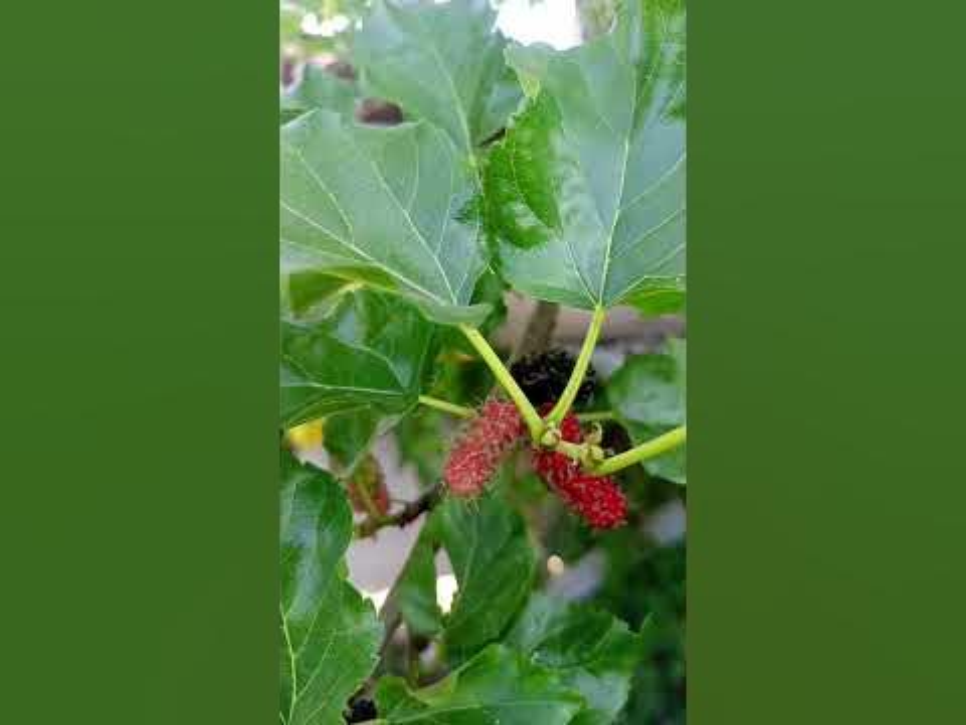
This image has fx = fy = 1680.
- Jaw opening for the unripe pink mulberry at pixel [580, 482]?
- approximately 10 millimetres
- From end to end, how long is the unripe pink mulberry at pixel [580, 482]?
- approximately 26 millimetres
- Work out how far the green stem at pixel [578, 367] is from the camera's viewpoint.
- approximately 316 millimetres
